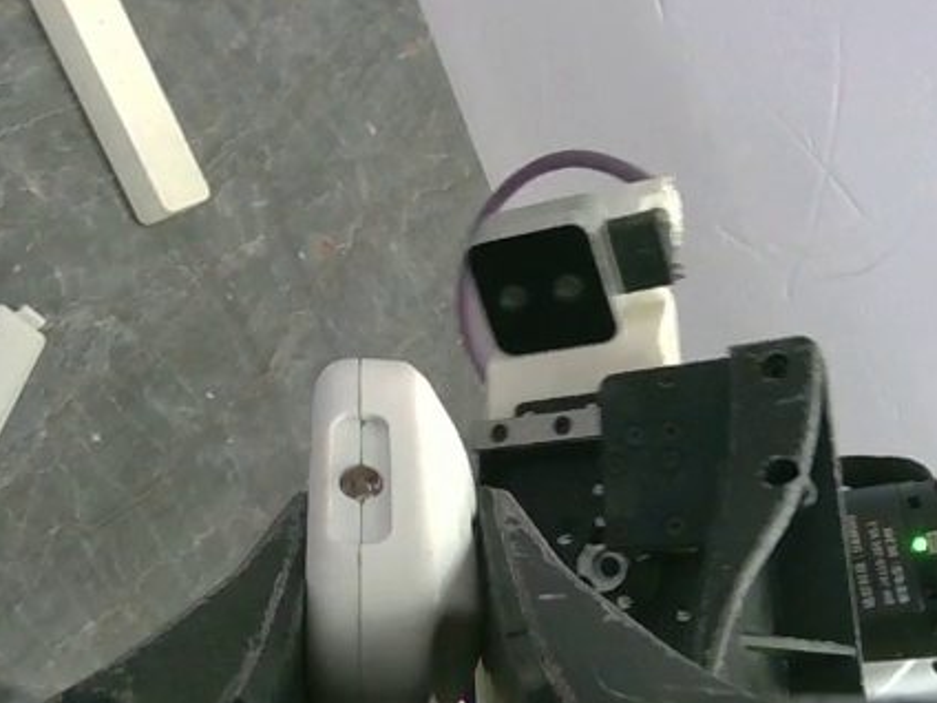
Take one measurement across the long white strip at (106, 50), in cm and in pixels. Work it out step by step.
Actual size: about 3.7 cm
Edges: (64, 71), (135, 36)
Size in the image = sqrt((135 - 64)^2 + (71 - 36)^2) = 79 px
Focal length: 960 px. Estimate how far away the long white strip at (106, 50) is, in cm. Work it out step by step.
Distance = focal length * actual size / size in the image = 960 * 3.7 / 79 = 45.0 cm
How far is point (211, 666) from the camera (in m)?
0.08
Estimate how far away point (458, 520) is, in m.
0.12
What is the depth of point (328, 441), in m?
0.12
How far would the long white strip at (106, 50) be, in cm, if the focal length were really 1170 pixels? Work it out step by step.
Distance = focal length * actual size / size in the image = 1170 * 3.7 / 79 = 54.8 cm
